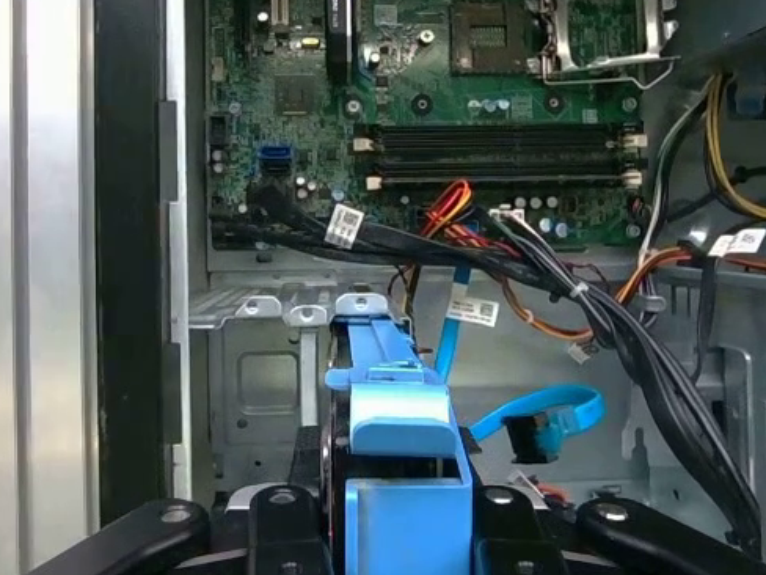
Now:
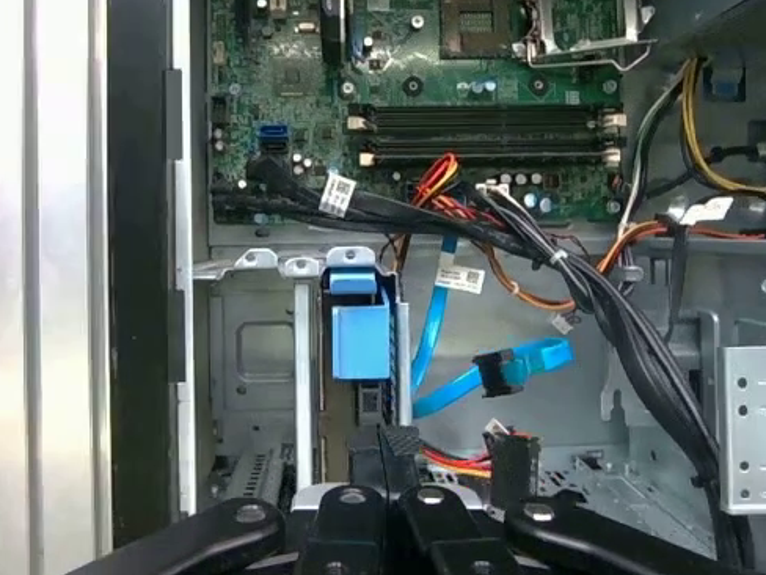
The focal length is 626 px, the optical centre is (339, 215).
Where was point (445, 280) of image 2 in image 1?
[456, 312]
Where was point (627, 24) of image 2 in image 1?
[648, 39]
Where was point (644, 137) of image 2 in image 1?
[665, 157]
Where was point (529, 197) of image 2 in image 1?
[545, 221]
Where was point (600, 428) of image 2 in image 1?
[620, 465]
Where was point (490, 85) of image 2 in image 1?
[503, 103]
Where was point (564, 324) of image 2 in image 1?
[580, 353]
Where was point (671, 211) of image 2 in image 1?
[692, 234]
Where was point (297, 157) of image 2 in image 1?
[301, 181]
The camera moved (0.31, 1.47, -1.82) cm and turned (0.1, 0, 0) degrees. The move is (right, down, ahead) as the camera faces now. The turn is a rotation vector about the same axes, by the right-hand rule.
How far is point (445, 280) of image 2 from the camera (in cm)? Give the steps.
Match in image 1: (456, 312)
Lens distortion: small
Without the rotation = (456, 312) rotated by (-0.1, 0, 0) degrees = (456, 313)
Parallax in y = 313 - 280 = 33 px
Pixels from centre = 313 - 215 = 98 px
Depth = (focal length · move down - pixels from centre · move ahead) / parallax = (626 · 1.47 - 98 · (-1.82)) / 33 = (920.22 - (-178.36)) / 33 = 1098.58 / 33 = 33.3 cm
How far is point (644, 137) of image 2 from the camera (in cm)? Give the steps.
Match in image 1: (665, 157)
Lens distortion: small
Without the rotation = (665, 157) rotated by (-0.1, 0, 0) degrees = (665, 158)
Parallax in x = 665 - 644 = 21 px
Pixels from centre = 665 - 339 = 326 px
Depth = (focal length · move right - pixels from centre · move ahead) / parallax = (626 · 0.31 - 326 · (-1.82)) / 21 = (194.06 - (-593.32)) / 21 = 787.38 / 21 = 37.5 cm
